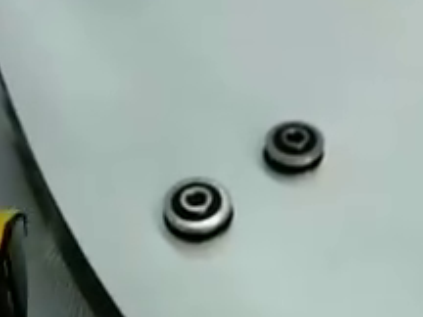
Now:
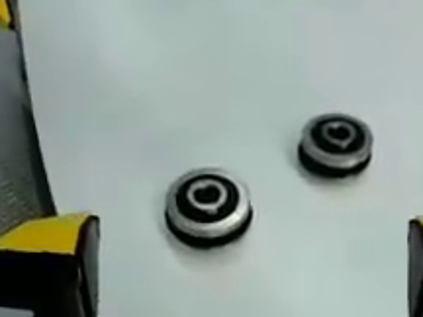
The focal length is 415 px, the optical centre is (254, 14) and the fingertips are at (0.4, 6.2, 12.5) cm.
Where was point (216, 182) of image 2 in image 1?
[202, 188]
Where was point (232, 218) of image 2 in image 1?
[217, 215]
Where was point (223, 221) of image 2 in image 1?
[211, 219]
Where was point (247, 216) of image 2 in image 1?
[230, 213]
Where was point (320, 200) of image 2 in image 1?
[287, 194]
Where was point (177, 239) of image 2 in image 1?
[175, 237]
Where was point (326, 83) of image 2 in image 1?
[279, 93]
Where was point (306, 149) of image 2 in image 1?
[270, 153]
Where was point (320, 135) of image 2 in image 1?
[280, 141]
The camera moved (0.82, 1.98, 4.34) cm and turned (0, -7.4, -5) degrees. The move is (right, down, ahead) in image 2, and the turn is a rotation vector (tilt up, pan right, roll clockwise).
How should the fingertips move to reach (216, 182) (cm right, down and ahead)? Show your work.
Match in image 1: (202, 188)
Lens distortion: too large to triangulate
Estimated depth ≈ 19.5 cm
Right of the camera ≈ -1.9 cm
Down from the camera ≈ 8.5 cm
Offset = (right, down, depth) - fingertips = (-1.9, 8.5, 19.5) - (0.4, 6.2, 12.5) = (-2.3, 2.3, 7.0) cm
Between the fingers? no
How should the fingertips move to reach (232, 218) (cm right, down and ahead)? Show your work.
Match in image 1: (217, 215)
Lens distortion: too large to triangulate
Estimated depth ≈ 17.8 cm
Right of the camera ≈ -1.1 cm
Down from the camera ≈ 9.6 cm
Offset = (right, down, depth) - fingertips = (-1.1, 9.6, 17.8) - (0.4, 6.2, 12.5) = (-1.5, 3.4, 5.3) cm
Between the fingers? no
